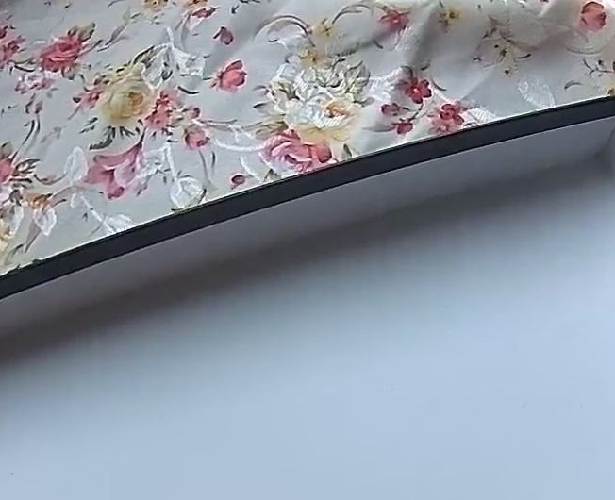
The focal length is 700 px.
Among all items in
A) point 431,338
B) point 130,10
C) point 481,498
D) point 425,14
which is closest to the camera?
point 481,498

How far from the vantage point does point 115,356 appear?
247 millimetres

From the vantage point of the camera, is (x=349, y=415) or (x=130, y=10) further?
(x=130, y=10)

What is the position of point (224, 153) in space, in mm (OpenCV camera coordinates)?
(-33, -39, 280)

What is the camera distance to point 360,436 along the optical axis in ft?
0.75

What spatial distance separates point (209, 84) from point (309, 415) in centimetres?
14.9

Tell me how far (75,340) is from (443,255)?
139mm

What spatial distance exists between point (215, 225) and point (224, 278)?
30 mm

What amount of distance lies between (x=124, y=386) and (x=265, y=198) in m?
0.08

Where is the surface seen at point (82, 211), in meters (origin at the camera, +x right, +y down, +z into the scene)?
(-0.090, -0.017, 0.274)

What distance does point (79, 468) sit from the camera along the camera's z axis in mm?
230

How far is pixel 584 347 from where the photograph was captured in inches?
9.36

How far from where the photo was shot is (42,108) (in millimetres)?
304

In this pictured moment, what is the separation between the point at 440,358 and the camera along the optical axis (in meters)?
0.24

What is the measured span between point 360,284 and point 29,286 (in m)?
0.12

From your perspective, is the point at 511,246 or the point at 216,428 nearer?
the point at 216,428

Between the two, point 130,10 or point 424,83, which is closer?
point 424,83

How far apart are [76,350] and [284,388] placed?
79 mm

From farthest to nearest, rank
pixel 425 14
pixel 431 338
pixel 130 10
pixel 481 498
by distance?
pixel 130 10, pixel 425 14, pixel 431 338, pixel 481 498

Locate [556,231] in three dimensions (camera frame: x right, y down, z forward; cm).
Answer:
(9.4, -0.9, 25.7)

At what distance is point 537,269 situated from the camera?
0.25m

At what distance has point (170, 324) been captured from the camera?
0.25m

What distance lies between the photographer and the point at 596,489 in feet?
0.71
